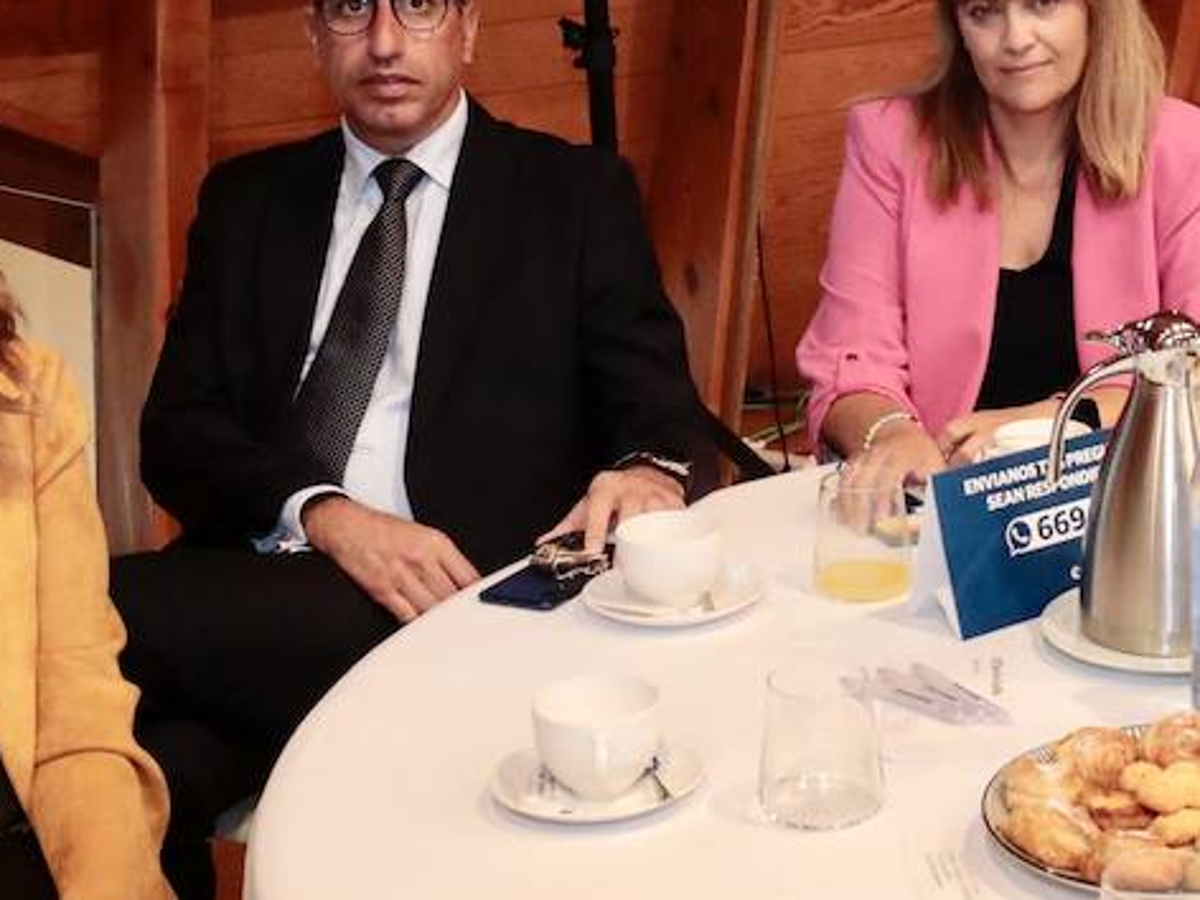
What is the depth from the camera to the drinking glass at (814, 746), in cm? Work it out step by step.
Edges: (821, 663), (821, 831)
Physical size parallel to the image plane ≈ 11.1 cm
Size in the image = 831 − 663 = 168 px
Focal length ≈ 2690 px
Distance = focal length × physical size / size in the image = 2690 × 11.1 / 168 = 177.7 cm
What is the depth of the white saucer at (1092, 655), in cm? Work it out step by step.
Edges: (1054, 599), (1186, 677)
Physical size parallel to the image plane ≈ 11.6 cm
Size in the image = √((1186 − 1054)² + (677 − 599)²) = 153 px
Distance = focal length × physical size / size in the image = 2690 × 11.6 / 153 = 203.9 cm
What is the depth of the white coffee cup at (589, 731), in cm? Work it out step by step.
Edges: (532, 737), (663, 737)
Physical size parallel to the image plane ≈ 8.6 cm
Size in the image = 663 − 532 = 131 px
Distance = focal length × physical size / size in the image = 2690 × 8.6 / 131 = 176.6 cm
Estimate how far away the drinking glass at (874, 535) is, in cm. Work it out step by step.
Edges: (840, 465), (840, 603)
Physical size parallel to the image plane ≈ 11.6 cm
Size in the image = 603 − 465 = 138 px
Distance = focal length × physical size / size in the image = 2690 × 11.6 / 138 = 226.1 cm
